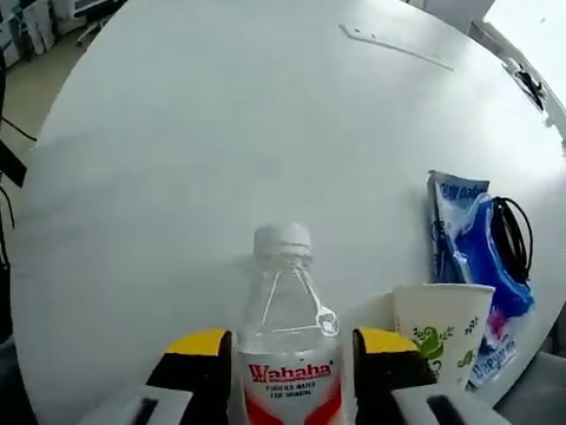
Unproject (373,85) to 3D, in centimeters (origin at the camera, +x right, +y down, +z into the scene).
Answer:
(11.5, -16.6, 27.7)

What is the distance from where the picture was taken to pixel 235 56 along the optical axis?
0.257 m

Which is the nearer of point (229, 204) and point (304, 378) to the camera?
point (304, 378)

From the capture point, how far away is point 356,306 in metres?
0.162

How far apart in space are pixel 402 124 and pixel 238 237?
0.740ft

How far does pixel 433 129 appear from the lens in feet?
0.877

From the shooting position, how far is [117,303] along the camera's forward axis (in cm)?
13.4

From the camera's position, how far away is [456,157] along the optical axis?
255mm

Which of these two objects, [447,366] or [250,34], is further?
[250,34]

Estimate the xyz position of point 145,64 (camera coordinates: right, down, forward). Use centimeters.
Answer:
(-17.1, -18.4, 23.3)

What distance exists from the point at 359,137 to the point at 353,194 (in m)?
0.068

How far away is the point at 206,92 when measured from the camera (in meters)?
0.223

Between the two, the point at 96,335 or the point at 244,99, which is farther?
the point at 244,99

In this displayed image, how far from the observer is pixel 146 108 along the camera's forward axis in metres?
0.204

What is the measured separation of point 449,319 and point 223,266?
14.5 centimetres

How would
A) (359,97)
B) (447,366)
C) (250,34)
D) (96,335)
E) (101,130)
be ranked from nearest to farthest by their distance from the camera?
(447,366) → (96,335) → (101,130) → (359,97) → (250,34)

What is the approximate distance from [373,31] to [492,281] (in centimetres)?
48.2

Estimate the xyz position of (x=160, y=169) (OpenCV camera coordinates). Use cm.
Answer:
(-9.8, -3.5, 18.0)

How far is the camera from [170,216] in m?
0.166

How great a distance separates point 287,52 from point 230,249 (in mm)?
262

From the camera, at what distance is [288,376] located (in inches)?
3.02

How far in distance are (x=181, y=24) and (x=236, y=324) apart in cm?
41.8

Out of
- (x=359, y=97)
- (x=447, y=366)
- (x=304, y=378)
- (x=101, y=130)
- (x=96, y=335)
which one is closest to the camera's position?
(x=304, y=378)
